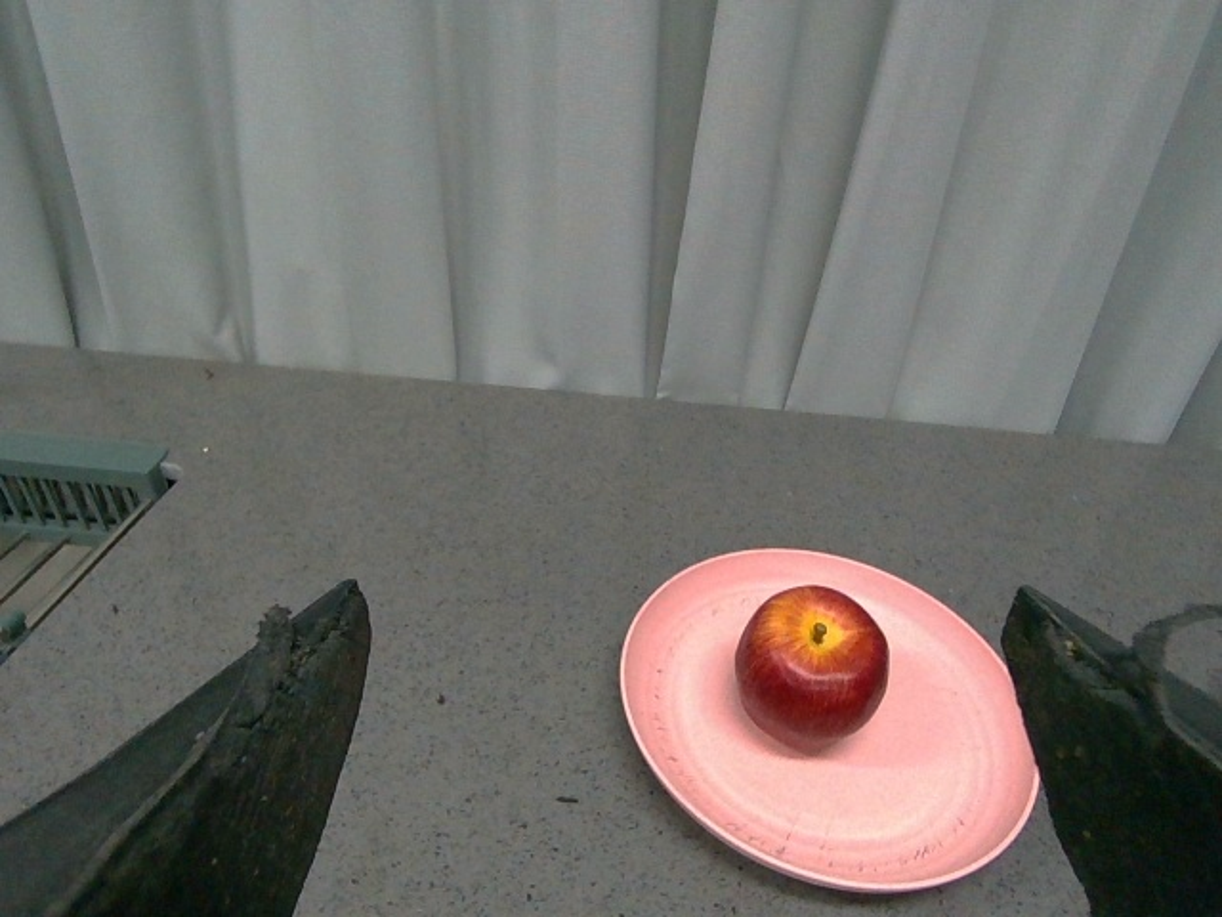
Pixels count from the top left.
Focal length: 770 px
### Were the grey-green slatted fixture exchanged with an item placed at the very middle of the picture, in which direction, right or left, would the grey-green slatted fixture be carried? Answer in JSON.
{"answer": "right"}

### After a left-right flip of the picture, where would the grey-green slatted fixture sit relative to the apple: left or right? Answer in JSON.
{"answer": "right"}

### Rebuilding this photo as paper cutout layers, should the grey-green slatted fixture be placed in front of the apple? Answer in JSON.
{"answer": "no"}

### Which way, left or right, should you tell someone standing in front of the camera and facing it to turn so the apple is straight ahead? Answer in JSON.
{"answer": "left"}

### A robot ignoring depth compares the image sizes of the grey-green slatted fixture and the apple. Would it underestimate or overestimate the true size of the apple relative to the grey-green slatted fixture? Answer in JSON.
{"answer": "overestimate"}

